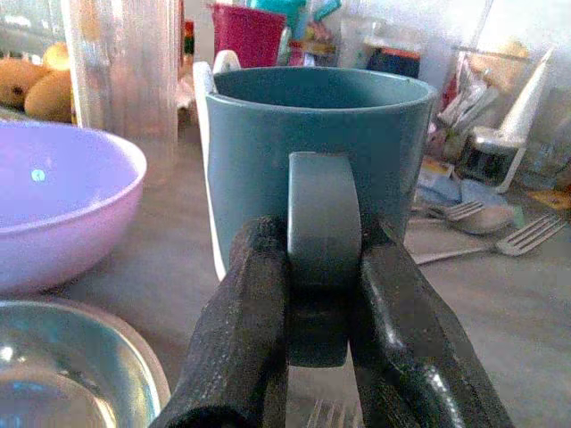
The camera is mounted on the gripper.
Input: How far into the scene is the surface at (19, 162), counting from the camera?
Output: 22.7 cm
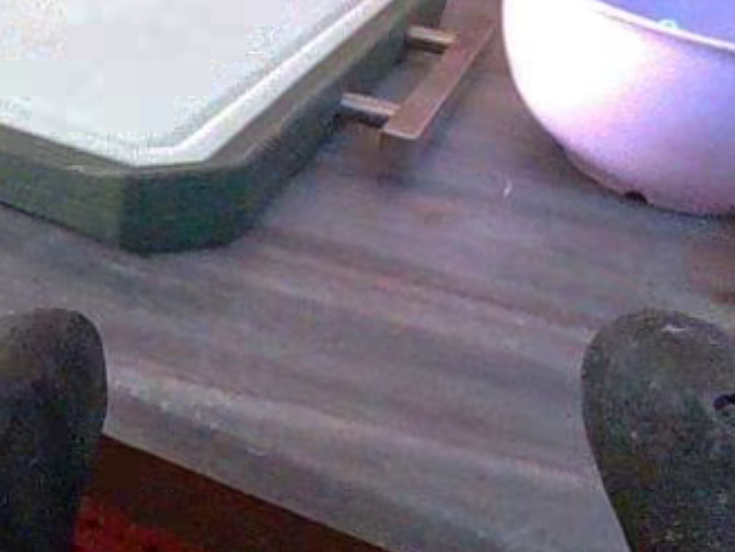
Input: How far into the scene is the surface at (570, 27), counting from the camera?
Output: 27.2 cm
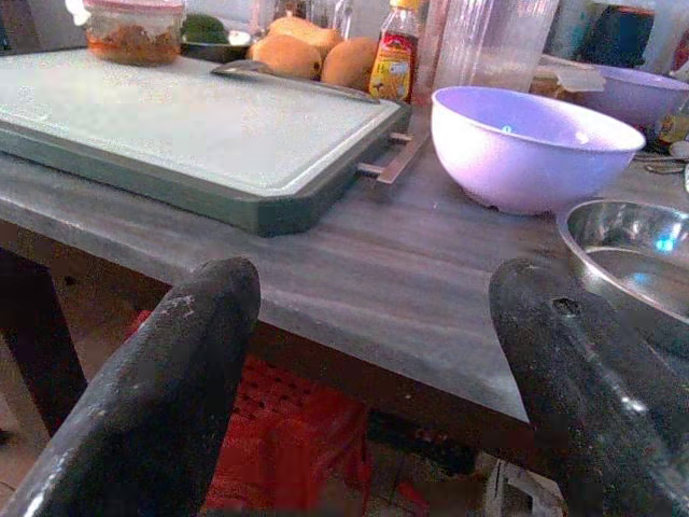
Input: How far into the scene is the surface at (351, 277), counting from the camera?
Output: 22.0 cm
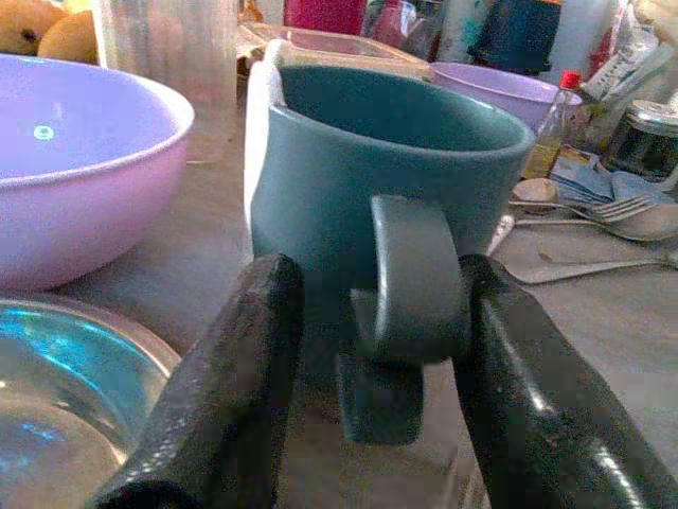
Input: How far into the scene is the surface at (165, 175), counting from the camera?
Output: 14.2 cm
